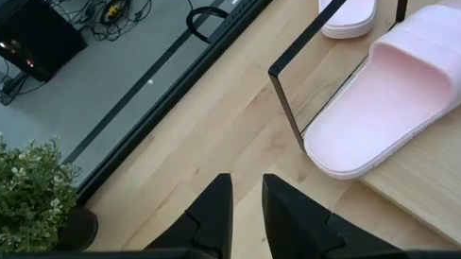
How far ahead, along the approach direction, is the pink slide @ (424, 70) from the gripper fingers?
approximately 205 millimeters
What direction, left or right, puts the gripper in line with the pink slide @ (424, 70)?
right
